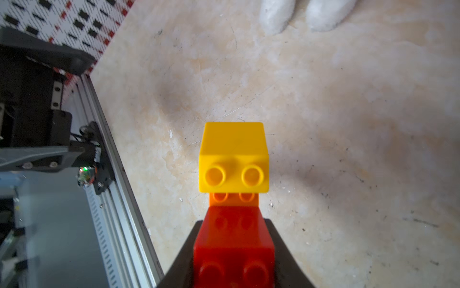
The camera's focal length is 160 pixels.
I need the width of the yellow lego @ (233, 151). No need to be exact.

3 cm

How much is the distance from the red lego @ (233, 247) to the yellow lego @ (233, 151)? No need to be exact.

4 cm

